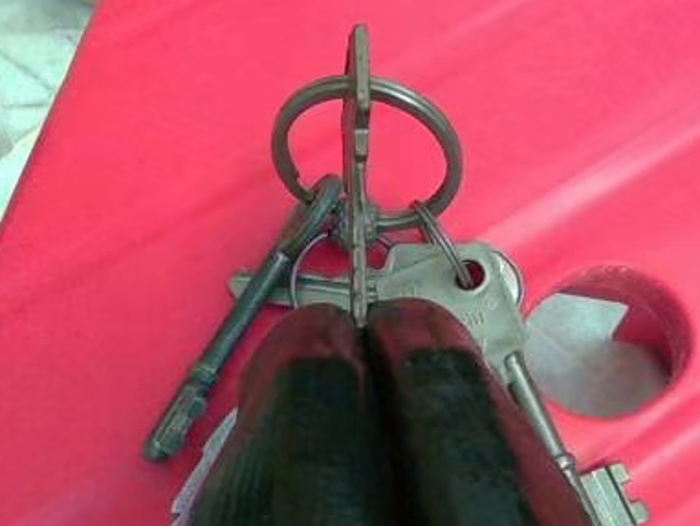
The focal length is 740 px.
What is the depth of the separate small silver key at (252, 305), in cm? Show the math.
Real size ≈ 6.2 cm
Edge pixels: (152, 459), (336, 178)
Size in pixels = √((336 − 152)² + (459 − 178)²) = 336 px
Depth = focal length × real size ÷ size in pixels = 740 × 6.2 ÷ 336 = 13.7 cm
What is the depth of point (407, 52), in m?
0.165
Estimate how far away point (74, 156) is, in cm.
16.1
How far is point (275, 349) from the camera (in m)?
0.076
